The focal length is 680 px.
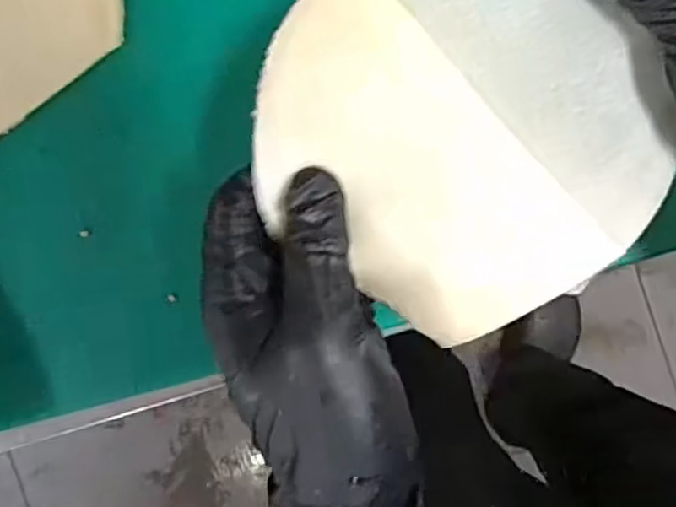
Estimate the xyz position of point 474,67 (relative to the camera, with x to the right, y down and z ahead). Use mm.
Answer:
(52, -74, 265)

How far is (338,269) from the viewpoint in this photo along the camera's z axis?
0.23m

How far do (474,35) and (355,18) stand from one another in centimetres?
4.7

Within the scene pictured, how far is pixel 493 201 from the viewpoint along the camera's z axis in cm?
26.0

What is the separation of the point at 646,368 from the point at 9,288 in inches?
43.52

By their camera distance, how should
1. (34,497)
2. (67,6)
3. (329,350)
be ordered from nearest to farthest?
1. (329,350)
2. (67,6)
3. (34,497)

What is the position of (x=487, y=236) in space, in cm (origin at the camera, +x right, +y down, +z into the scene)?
(5.4, -0.7, 25.5)

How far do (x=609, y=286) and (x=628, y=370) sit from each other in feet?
0.47

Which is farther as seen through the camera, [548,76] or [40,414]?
[40,414]

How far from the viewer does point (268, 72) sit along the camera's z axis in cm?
24.3

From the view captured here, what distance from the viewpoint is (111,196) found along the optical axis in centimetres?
34.0

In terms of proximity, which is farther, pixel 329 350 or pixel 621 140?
pixel 621 140

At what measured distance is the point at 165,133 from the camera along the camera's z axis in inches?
13.02

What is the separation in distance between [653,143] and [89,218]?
0.26 meters

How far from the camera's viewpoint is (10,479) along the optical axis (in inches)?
53.59

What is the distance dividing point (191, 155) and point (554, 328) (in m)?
0.90

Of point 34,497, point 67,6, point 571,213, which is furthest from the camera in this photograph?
point 34,497

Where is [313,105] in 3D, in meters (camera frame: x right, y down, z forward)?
(-0.010, -0.056, 0.247)

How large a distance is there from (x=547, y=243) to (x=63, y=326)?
24.0cm

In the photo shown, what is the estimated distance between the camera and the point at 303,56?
248 mm

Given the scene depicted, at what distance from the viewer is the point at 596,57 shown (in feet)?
0.85

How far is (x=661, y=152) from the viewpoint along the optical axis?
0.26 metres

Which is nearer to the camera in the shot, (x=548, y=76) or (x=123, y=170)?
(x=548, y=76)
